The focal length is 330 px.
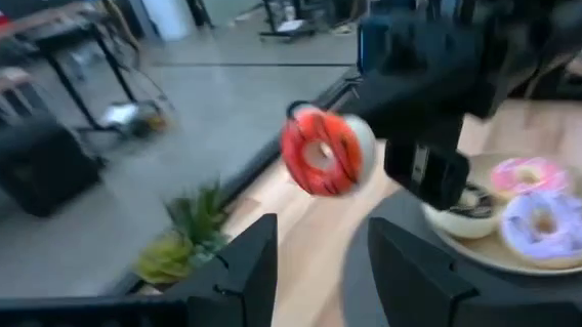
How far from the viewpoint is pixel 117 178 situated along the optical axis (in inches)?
100.19

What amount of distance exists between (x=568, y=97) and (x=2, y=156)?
268.2 cm

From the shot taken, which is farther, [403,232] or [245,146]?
[245,146]

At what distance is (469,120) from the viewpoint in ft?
1.864

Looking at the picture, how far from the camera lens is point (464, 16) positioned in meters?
0.164

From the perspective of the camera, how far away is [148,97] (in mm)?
3396

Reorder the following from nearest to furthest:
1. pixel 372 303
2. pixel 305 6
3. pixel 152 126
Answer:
pixel 372 303 < pixel 152 126 < pixel 305 6

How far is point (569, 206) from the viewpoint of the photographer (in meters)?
0.323

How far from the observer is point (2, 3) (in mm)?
2220

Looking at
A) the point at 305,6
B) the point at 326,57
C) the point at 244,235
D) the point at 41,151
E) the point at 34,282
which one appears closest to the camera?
the point at 244,235

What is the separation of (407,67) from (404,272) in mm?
131

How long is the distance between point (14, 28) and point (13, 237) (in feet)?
4.706

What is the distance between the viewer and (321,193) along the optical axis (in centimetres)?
15.6

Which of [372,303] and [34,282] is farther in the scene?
[34,282]

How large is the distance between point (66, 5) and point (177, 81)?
1.580 m

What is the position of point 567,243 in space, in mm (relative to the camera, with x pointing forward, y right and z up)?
(304, 262, -76)

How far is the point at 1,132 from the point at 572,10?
3.008 meters

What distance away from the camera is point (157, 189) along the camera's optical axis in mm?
2313

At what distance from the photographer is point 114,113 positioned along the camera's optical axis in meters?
2.972

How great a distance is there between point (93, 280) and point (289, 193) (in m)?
1.682

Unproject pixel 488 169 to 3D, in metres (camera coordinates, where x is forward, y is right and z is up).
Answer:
(0.434, 0.262, -0.008)

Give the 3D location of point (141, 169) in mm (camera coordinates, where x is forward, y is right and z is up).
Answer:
(2578, -1152, -49)

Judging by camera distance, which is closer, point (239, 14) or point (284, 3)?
point (284, 3)
